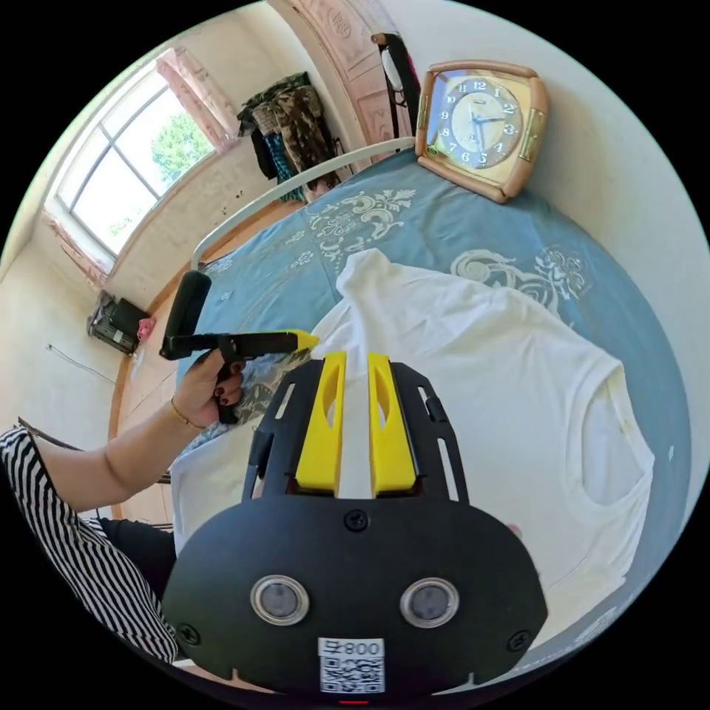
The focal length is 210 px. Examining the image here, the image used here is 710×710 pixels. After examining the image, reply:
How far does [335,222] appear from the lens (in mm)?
446

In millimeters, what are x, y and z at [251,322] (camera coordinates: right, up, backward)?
(-213, 79, -387)

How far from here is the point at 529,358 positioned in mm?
202

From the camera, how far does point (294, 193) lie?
5.477ft

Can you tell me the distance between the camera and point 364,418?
0.779 feet

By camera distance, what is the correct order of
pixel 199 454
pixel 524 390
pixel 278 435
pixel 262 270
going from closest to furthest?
pixel 278 435
pixel 524 390
pixel 199 454
pixel 262 270

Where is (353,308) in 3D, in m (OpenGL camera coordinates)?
(-0.004, 0.082, -0.312)

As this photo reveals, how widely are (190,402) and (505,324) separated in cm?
42.8

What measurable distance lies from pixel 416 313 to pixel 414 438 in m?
0.230

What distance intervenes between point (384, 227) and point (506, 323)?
310 millimetres

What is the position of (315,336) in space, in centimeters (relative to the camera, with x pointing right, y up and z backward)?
(-6.1, 3.9, -30.7)

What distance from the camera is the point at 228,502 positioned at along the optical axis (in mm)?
239

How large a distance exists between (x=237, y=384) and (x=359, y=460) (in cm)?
19.0

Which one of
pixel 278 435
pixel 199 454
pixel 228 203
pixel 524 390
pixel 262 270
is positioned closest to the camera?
pixel 278 435

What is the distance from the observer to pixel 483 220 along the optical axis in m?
0.310

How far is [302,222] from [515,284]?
53.7cm

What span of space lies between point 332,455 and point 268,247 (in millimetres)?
602

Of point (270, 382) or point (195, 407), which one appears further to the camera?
point (270, 382)

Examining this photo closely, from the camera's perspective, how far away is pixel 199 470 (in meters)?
0.272

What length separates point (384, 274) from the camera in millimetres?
322

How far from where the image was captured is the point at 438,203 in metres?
0.366

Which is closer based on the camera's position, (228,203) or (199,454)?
(199,454)

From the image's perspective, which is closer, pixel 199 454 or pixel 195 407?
pixel 195 407
